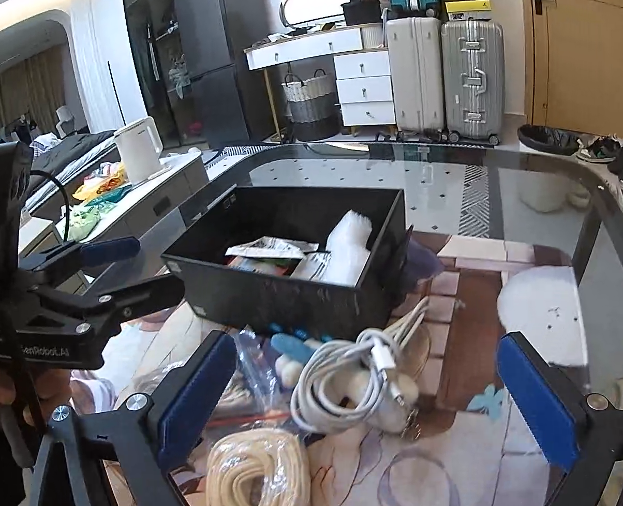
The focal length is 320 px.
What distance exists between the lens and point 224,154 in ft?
7.69

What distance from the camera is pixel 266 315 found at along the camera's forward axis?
0.23 metres

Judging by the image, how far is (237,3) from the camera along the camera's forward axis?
5.765 feet

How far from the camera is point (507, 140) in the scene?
1545 millimetres

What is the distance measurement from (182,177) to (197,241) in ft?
3.04

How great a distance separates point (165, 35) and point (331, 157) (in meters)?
2.63

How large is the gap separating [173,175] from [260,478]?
1091mm

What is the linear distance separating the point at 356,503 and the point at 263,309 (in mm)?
144

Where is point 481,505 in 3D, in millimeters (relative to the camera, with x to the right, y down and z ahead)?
(84, 142, 114)

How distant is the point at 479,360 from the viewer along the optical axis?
190 mm

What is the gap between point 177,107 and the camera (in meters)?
2.54

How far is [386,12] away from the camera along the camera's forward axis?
4.623 ft

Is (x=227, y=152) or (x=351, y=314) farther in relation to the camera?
(x=227, y=152)

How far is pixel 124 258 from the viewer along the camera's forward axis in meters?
0.24

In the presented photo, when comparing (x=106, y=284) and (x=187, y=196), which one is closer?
(x=106, y=284)

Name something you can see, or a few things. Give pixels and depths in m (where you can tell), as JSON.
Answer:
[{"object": "cream rope coil", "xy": [259, 482]}, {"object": "kettle", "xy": [138, 149], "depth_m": 1.025}, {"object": "black box", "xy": [280, 296], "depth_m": 0.205}, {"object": "patterned mat", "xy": [456, 482], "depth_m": 0.131}]

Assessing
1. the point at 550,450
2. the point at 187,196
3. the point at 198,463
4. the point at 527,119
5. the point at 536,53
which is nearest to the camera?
the point at 550,450

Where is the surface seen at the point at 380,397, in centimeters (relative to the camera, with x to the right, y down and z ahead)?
(3.2, 7.2, 14.5)
